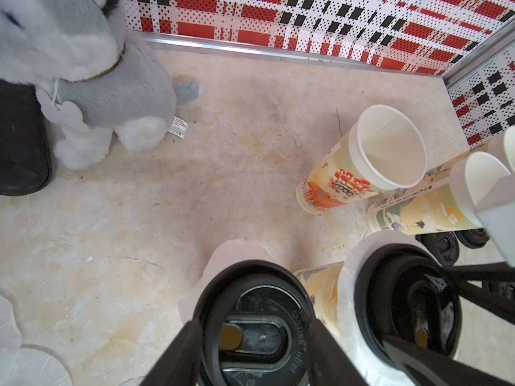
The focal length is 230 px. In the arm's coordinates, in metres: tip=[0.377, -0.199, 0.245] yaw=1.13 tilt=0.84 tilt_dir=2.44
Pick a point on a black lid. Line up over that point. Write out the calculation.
Black lid: pixel (254, 298)
Spot straight below the gripper: (231, 318)
Offset right in the image ≈ 0.015 m
Offset up in the image ≈ 0.009 m
Image right, in the arm's axes = (cos(yaw), sin(yaw)) = (cos(1.13), sin(1.13)) = (0.427, 0.904)
Image up, in the arm's axes = (-sin(yaw), cos(yaw)) = (-0.904, 0.427)
Move = offset right × image right + offset up × image up = 0.015 × (0.427, 0.904) + 0.009 × (-0.904, 0.427) = (-0.002, 0.017) m
Target = tip + move = (0.377, -0.199) + (-0.002, 0.017) = (0.375, -0.182) m
Distance to move = √((-0.002)² + 0.017²) = 0.017 m
Lined up before the move (within 0.02 m)? 0.017 < 0.02, so yes
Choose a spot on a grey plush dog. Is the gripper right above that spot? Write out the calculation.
Grey plush dog: pixel (63, 46)
Spot straight below the gripper: (231, 318)
Offset right in the image ≈ -0.133 m
Offset up in the image ≈ 0.182 m
Image right, in the arm's axes = (cos(yaw), sin(yaw)) = (cos(1.13), sin(1.13)) = (0.427, 0.904)
Image up, in the arm's axes = (-sin(yaw), cos(yaw)) = (-0.904, 0.427)
Move = offset right × image right + offset up × image up = -0.133 × (0.427, 0.904) + 0.182 × (-0.904, 0.427) = (-0.221, -0.043) m
Target = tip + move = (0.377, -0.199) + (-0.221, -0.043) = (0.156, -0.242) m
Distance to move = √((-0.221)² + (-0.043)²) = 0.225 m
Lined up (within 0.02 m)? 0.225 ≥ 0.02, so no
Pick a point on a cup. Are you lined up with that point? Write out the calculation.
Cup: pixel (340, 175)
Spot straight below the gripper: (231, 318)
Offset right in the image ≈ 0.139 m
Offset up in the image ≈ 0.132 m
Image right, in the arm's axes = (cos(yaw), sin(yaw)) = (cos(1.13), sin(1.13)) = (0.427, 0.904)
Image up, in the arm's axes = (-sin(yaw), cos(yaw)) = (-0.904, 0.427)
Move = offset right × image right + offset up × image up = 0.139 × (0.427, 0.904) + 0.132 × (-0.904, 0.427) = (-0.060, 0.182) m
Target = tip + move = (0.377, -0.199) + (-0.060, 0.182) = (0.317, -0.017) m
Distance to move = √((-0.060)² + 0.182²) = 0.192 m
Lined up (within 0.02 m)? 0.192 ≥ 0.02, so no
